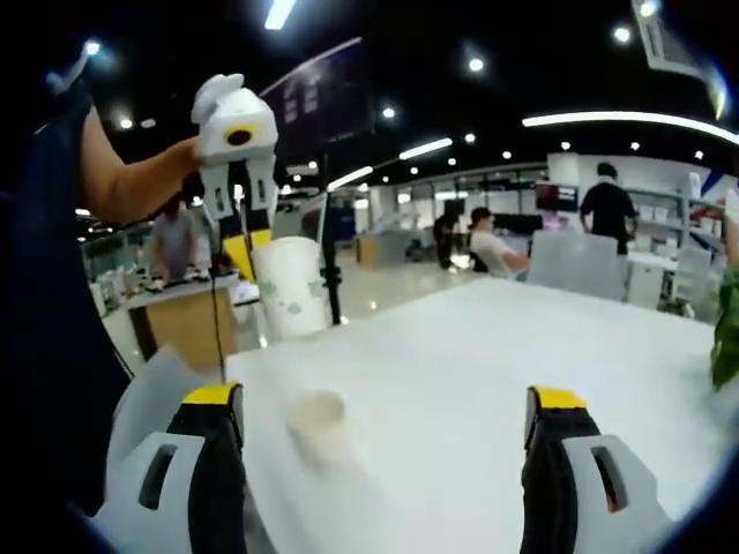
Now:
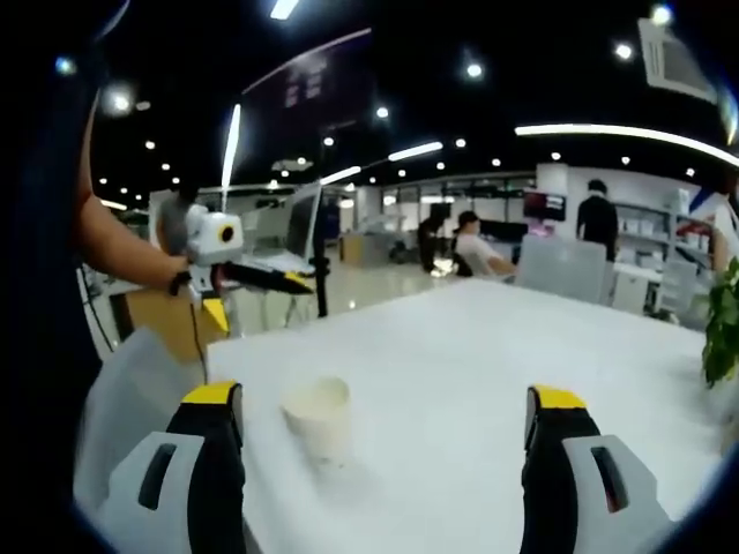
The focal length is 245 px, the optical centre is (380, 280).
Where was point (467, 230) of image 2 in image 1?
[480, 226]
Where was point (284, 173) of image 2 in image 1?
[296, 178]
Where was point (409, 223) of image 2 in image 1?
[424, 220]
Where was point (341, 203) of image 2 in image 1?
[355, 204]
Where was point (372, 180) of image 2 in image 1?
[385, 179]
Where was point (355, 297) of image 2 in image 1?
[373, 297]
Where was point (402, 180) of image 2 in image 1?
[415, 178]
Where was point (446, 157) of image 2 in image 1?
[457, 152]
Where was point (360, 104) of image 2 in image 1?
[356, 116]
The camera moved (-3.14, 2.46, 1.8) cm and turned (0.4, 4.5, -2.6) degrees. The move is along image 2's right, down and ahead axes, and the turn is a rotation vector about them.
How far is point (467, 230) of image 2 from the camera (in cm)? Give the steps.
Same point in image 1: (480, 226)
Lens distortion: too large to triangulate
Depth ≈ 230.8 cm
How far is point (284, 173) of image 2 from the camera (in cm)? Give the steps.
Same point in image 1: (296, 178)
Lens distortion: too large to triangulate
Depth ≈ 554.4 cm
